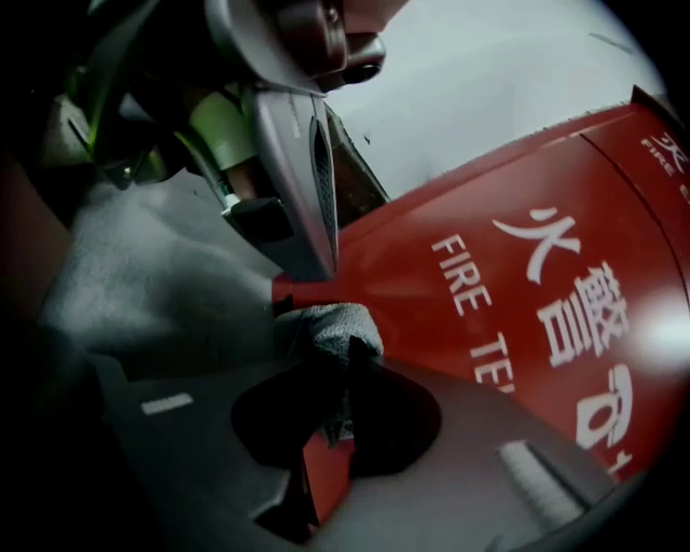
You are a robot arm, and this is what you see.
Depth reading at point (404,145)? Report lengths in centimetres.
25.2 cm

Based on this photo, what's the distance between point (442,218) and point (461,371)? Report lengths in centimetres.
8.9 cm

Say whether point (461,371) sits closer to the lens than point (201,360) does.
yes

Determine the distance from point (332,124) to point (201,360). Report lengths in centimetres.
45.4 cm

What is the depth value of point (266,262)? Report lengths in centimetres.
20.3 cm

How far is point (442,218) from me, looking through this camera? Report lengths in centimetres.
9.2 cm

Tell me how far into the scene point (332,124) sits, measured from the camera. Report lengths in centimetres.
29.1 cm

